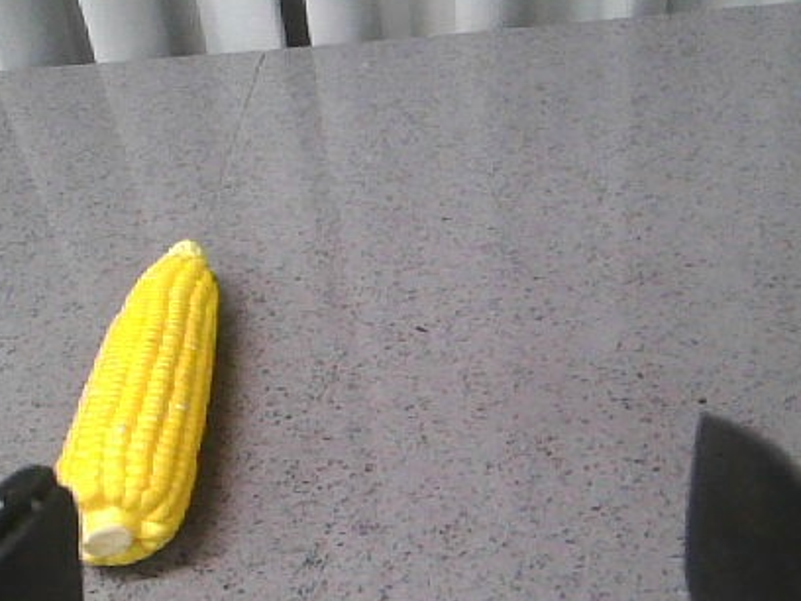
1. How far is the cob at <130, 452> from me, looking through this camera, in meters?
Approx. 0.338 m.
2. gripper aperture needed for the cob at <130, 452>, in meters?
Approx. 0.048 m.
